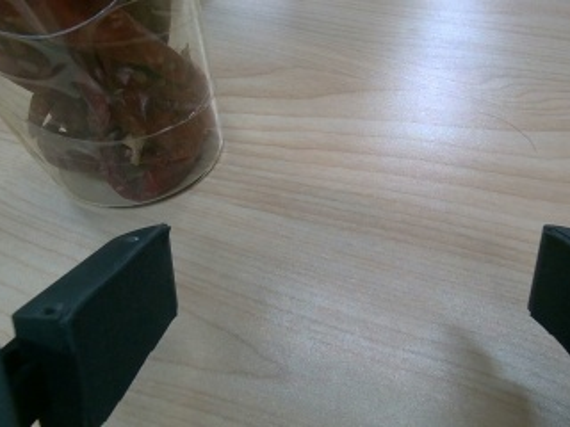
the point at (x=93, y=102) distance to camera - 10.5 centimetres.
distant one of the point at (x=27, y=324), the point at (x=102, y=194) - The point at (x=102, y=194).
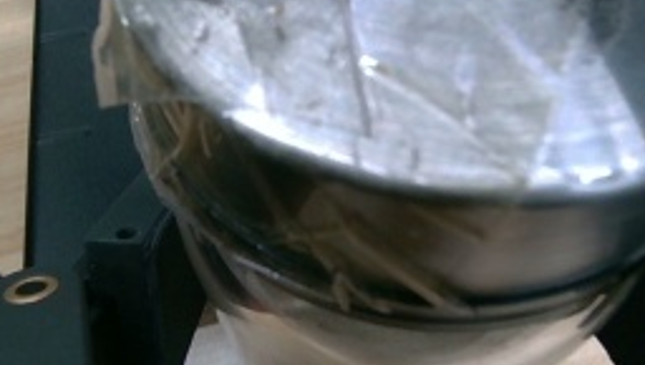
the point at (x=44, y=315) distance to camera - 6.3 centimetres.
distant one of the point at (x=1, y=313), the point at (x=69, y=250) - The point at (x=69, y=250).
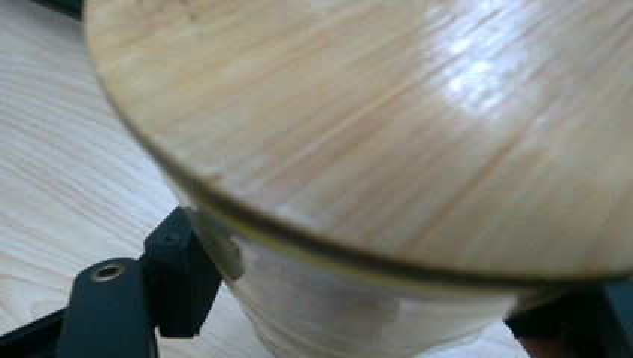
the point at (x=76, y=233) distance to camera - 17.8 centimetres.
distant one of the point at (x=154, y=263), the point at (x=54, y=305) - The point at (x=54, y=305).
